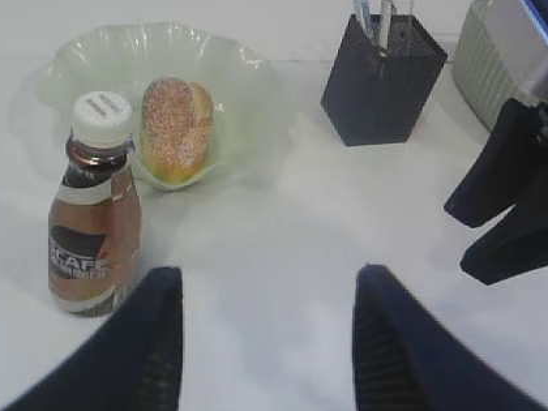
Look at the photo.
Seen from the camera, of the point at 397,213 and the point at 329,304 the further one is the point at 397,213.
From where the picture was taken, the point at 193,25 is about 28.7 in away.
The camera's distance to the point at 180,158 comes out to 20.2 in.
The camera depth at the point at 303,319 is 18.9 in.
The point at 427,251 sits 21.9 in from the camera.
